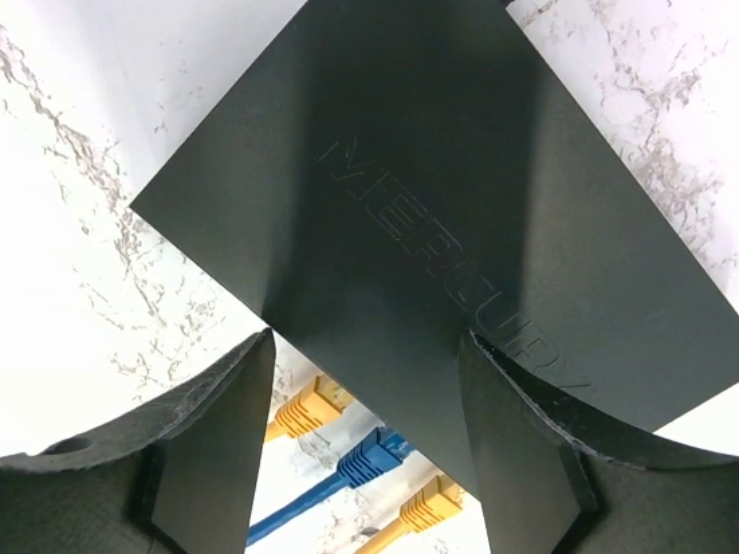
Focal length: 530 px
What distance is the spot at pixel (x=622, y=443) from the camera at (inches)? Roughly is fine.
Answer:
3
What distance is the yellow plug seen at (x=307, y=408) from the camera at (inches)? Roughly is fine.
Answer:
7
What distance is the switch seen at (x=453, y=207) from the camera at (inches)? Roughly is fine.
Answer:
5
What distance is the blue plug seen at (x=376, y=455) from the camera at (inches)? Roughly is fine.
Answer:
7
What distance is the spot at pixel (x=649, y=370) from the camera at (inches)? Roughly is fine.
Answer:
6
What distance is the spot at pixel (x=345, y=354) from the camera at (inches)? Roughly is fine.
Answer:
6
